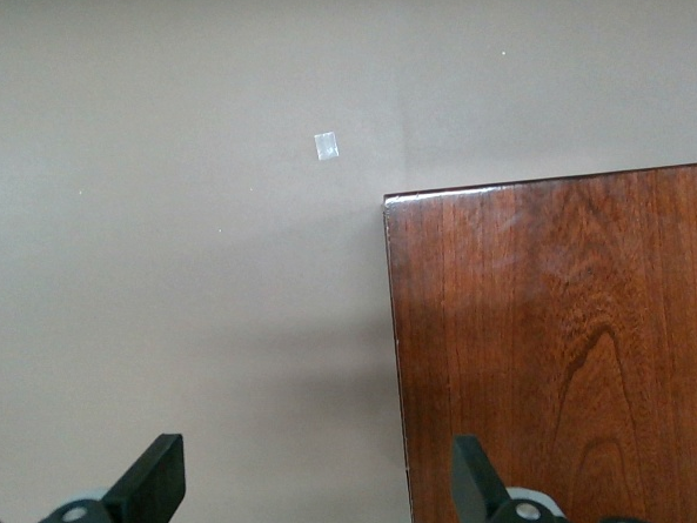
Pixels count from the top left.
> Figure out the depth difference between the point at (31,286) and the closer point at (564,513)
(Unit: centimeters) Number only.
21.9
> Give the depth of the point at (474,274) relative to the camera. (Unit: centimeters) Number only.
34.2
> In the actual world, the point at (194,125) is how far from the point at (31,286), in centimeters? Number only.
29.6
